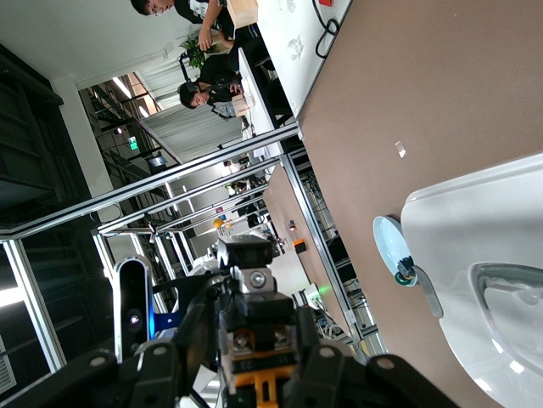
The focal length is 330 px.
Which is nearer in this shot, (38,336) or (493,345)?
(493,345)

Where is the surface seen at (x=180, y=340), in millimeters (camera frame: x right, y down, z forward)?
(-36, 52, 126)

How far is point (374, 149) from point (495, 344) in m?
0.510

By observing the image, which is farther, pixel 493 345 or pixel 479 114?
pixel 479 114

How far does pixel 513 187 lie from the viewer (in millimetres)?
209

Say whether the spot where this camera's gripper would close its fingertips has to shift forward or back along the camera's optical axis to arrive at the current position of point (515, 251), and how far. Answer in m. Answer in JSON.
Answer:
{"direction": "forward", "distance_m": 0.065}

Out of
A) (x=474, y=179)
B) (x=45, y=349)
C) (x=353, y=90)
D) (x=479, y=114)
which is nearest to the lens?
(x=474, y=179)

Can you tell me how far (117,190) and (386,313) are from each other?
107.0 cm

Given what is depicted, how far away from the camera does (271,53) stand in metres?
1.271

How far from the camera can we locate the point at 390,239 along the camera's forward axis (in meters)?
0.811

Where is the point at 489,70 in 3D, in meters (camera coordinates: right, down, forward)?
(0.252, -0.158, 0.380)

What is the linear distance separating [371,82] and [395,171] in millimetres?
185

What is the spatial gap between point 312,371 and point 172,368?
46mm

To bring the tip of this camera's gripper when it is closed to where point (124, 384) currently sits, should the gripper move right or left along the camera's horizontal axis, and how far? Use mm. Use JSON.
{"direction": "left", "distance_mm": 38}

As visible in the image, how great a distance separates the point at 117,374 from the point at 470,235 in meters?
0.269

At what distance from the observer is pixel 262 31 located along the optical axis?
1274 mm

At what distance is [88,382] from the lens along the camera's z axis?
0.326 ft

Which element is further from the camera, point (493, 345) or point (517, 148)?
point (517, 148)

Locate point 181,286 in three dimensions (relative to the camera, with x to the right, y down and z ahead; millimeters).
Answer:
(-85, 74, 300)

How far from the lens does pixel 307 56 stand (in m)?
0.913

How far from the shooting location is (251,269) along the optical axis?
0.182 metres

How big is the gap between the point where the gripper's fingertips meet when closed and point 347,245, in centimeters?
115.5

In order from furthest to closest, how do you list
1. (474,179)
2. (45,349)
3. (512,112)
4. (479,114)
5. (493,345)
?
(45,349) → (479,114) → (512,112) → (493,345) → (474,179)

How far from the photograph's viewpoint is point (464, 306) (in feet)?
1.051

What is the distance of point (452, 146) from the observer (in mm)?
489

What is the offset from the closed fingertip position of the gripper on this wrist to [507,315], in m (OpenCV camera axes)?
(0.202, 0.030, 0.101)

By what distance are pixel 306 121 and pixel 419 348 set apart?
80.6 centimetres
